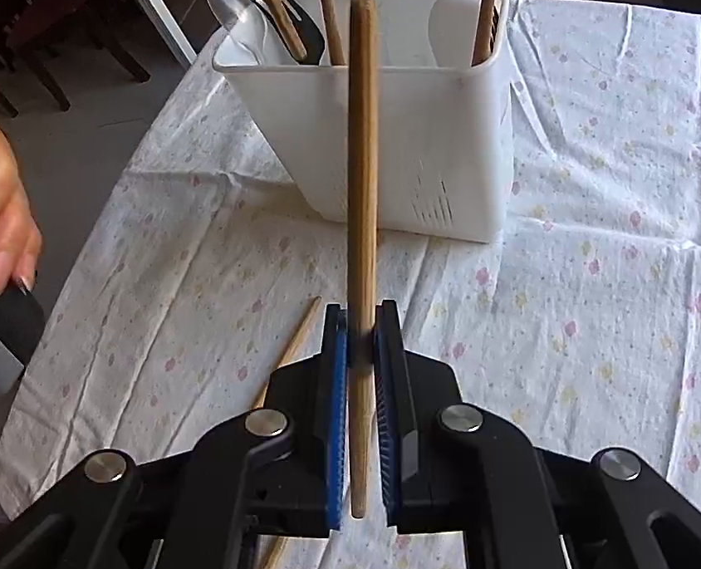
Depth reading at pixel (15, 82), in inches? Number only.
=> 90.1
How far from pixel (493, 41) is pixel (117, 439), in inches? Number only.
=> 14.1
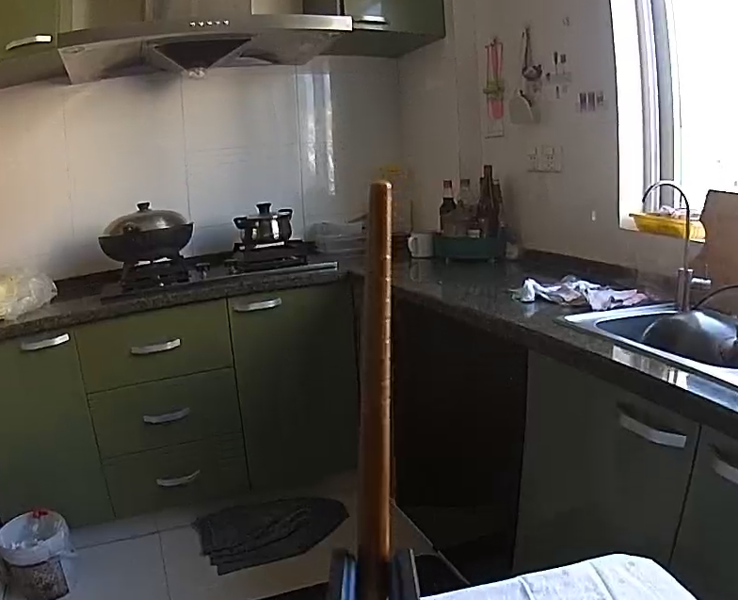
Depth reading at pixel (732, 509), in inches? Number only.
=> 24.7
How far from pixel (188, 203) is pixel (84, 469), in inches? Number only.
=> 42.3
